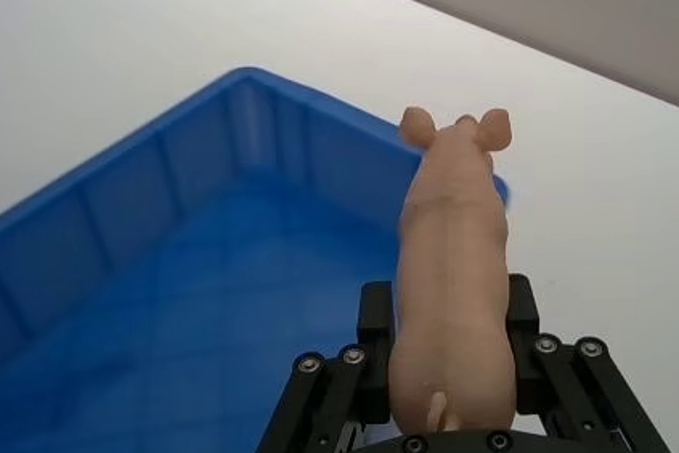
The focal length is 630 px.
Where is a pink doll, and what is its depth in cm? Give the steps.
Position in the image: (451, 251)
Endpoints: (396, 270), (505, 268)
Apparent size = sqrt((505 - 396)^2 + (270 - 268)^2) = 109 px
True size ≈ 2.7 cm
Distance = focal length * true size / apparent size = 630 * 2.7 / 109 = 15.6 cm
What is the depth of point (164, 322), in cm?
31.3
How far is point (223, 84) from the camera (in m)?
0.354
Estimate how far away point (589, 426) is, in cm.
12.4
